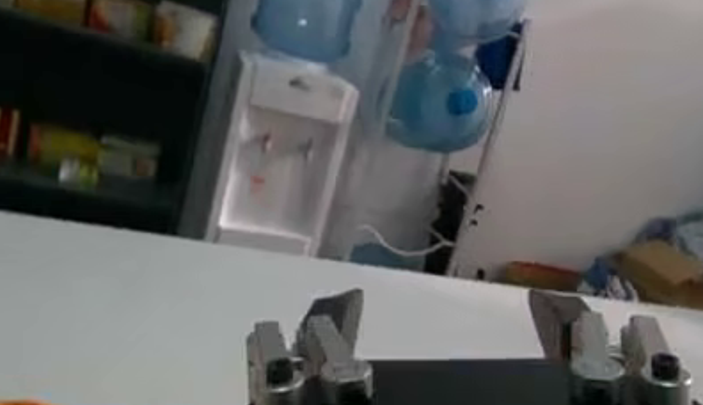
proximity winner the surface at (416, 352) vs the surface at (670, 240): the surface at (416, 352)
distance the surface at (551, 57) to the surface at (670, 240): 1.0 meters
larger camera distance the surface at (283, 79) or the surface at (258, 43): the surface at (258, 43)
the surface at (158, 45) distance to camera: 1.5 meters
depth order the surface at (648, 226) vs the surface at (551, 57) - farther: the surface at (648, 226)
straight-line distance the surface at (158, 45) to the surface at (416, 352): 1.3 meters
